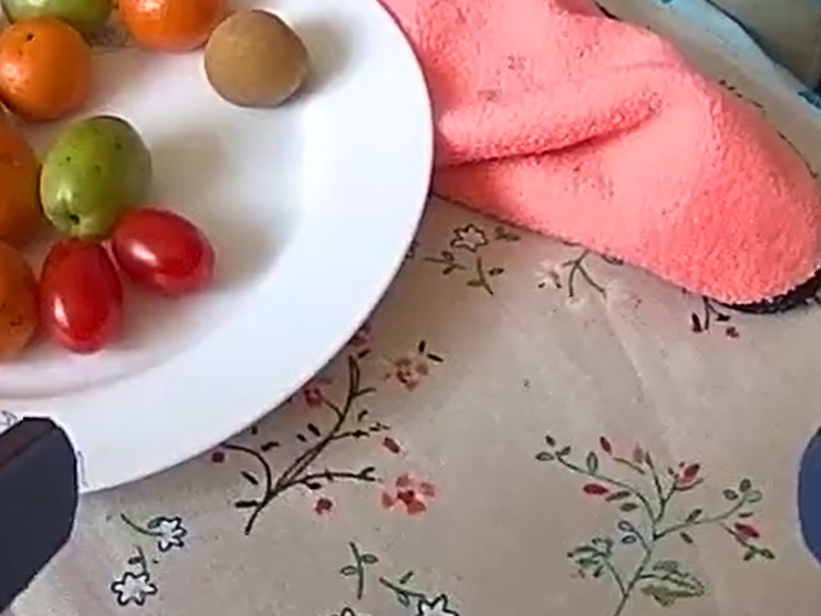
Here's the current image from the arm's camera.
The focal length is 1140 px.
depth at the floral cloth: 25 cm.
breadth of the green fruit seen at 98,167: 3 cm.
